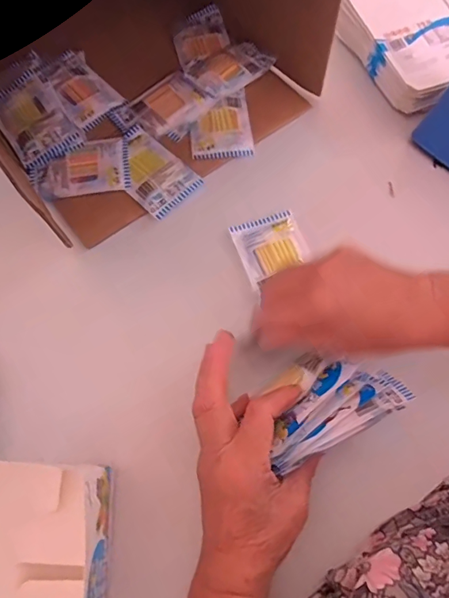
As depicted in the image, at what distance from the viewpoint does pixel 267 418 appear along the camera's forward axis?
0.285 meters

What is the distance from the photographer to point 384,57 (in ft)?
1.502

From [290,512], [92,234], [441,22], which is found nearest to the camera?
[290,512]

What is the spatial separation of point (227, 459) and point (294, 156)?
36.7 cm

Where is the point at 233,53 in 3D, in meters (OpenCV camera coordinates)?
(0.010, -0.280, 0.488)

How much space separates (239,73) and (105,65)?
22.8 centimetres

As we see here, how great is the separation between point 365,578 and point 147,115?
1.490ft

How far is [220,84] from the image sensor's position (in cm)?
46.3

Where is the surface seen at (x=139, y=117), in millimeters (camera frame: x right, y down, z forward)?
(-93, -199, 468)

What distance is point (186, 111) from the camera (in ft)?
1.519

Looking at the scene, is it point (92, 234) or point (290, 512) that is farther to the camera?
point (92, 234)

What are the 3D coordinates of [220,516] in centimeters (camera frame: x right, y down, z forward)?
(-0.3, 14.5, 28.5)

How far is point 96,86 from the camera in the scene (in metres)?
0.478

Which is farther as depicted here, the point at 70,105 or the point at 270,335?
the point at 70,105

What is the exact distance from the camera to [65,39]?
21.89 inches

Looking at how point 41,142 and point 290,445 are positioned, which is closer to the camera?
point 290,445

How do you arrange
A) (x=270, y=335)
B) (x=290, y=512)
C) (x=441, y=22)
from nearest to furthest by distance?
(x=290, y=512)
(x=270, y=335)
(x=441, y=22)

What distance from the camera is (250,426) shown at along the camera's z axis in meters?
0.283

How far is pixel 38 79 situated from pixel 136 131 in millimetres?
120

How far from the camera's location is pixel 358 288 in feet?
0.966

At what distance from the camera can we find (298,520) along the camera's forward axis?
28.3 centimetres

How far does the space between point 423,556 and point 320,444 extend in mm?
90

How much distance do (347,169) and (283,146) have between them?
82 millimetres
